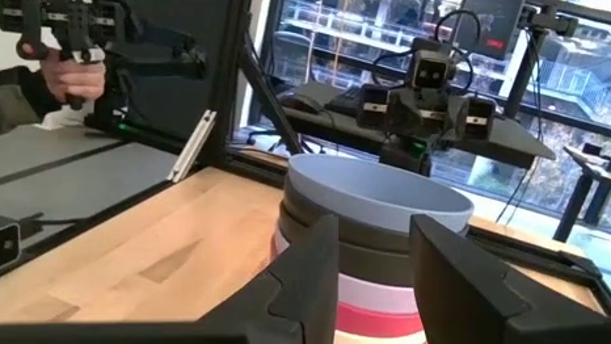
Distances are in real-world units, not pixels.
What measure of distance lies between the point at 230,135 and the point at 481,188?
3049 millimetres

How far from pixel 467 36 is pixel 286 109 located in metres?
0.635

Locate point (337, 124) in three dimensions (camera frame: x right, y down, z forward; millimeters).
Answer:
(90, -130, 1150)

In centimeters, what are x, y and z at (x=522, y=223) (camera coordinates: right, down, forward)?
(169.7, 40.5, 319.8)

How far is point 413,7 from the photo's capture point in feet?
11.225

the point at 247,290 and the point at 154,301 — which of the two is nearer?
the point at 247,290

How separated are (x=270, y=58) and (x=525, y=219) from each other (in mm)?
2557

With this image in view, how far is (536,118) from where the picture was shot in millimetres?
3448

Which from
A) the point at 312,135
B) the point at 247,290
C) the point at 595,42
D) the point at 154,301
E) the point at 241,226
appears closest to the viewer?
the point at 247,290

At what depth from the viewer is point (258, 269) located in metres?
0.556

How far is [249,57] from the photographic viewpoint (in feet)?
2.609

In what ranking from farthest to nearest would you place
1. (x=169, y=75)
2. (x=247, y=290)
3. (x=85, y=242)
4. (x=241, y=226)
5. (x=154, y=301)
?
(x=169, y=75)
(x=241, y=226)
(x=85, y=242)
(x=154, y=301)
(x=247, y=290)

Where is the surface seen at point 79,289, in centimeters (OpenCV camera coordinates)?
(-23.2, 12.1, 45.9)

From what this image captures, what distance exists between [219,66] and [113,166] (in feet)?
7.461

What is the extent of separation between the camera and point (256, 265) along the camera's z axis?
0.562m

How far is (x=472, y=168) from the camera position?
3410mm

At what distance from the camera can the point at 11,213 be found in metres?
2.089

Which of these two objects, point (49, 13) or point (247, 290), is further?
point (49, 13)

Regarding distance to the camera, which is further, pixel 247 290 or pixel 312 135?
pixel 312 135

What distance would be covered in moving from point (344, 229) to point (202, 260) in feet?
1.054

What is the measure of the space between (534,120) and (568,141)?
336 millimetres

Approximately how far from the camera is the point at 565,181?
3.233m

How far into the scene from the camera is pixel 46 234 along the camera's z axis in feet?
1.673
